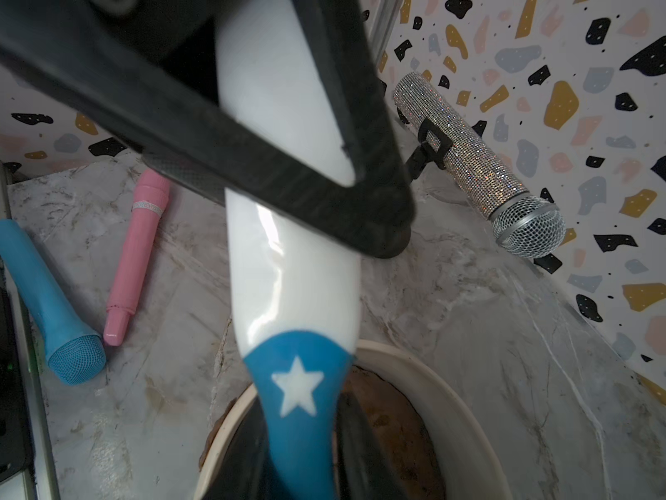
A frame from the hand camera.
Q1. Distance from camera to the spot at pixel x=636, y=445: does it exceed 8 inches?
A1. Yes.

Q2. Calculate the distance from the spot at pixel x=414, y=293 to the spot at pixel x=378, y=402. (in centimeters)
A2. ~22.6 centimeters.

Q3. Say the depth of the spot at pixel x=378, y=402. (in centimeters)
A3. ~25.4 centimeters.

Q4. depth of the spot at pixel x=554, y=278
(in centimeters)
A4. ~54.5 centimeters.

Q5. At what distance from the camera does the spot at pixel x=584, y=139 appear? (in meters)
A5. ~0.450 meters.

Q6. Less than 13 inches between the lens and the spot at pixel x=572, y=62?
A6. No.

